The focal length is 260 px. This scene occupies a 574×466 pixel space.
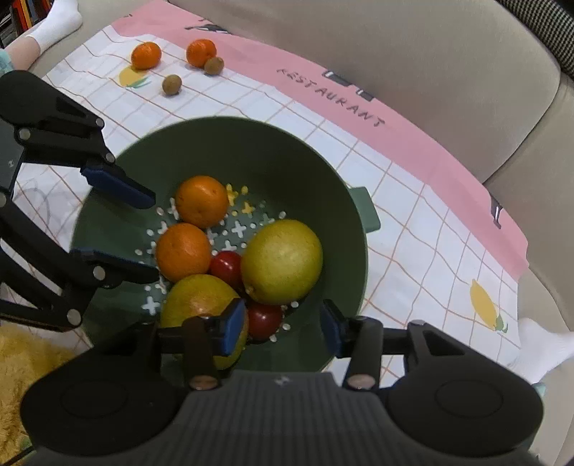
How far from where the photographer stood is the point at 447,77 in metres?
0.28

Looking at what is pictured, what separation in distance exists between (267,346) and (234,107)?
262 millimetres

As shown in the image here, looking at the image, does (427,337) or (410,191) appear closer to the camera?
(427,337)

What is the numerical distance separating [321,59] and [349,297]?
0.38 metres

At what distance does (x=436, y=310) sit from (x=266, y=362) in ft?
0.62

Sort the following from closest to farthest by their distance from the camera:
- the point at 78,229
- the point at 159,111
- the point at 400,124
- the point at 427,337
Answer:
the point at 427,337 → the point at 78,229 → the point at 159,111 → the point at 400,124

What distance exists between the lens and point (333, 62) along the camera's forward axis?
0.35 meters

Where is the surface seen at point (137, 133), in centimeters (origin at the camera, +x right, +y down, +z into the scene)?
(-16.7, -12.3, 25.8)

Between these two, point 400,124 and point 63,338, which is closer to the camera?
point 63,338

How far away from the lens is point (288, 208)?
0.24 metres

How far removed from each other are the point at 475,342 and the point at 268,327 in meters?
0.23

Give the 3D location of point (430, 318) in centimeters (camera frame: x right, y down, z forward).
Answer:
(15.3, 8.2, 24.3)

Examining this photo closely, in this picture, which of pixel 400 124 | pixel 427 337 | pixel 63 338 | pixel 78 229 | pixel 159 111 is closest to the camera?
pixel 427 337

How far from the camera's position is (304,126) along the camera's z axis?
299 mm

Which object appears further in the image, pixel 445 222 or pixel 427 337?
pixel 445 222

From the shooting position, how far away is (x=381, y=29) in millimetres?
285

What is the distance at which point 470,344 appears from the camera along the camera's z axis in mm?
224

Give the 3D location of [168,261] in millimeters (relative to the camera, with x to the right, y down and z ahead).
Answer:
(-86, 16, 188)

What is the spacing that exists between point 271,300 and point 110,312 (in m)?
0.12

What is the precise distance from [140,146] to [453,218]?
1.145ft

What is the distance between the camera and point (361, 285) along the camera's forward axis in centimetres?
16.3

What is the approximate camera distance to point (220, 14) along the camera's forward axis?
37.2 centimetres

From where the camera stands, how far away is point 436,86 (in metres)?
0.30
